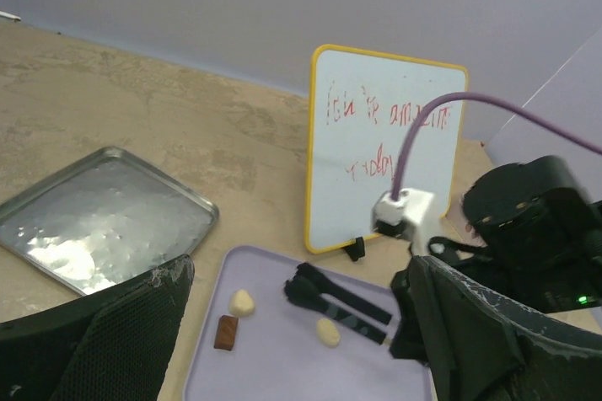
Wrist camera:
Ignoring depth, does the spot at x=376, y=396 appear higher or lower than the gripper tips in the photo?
lower
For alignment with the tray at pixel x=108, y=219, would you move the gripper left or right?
left
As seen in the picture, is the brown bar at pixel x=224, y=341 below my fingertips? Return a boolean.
true
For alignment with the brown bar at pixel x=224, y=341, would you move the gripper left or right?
left
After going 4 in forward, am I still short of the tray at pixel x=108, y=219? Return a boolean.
true
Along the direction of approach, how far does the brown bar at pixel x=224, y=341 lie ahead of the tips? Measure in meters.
0.072 m
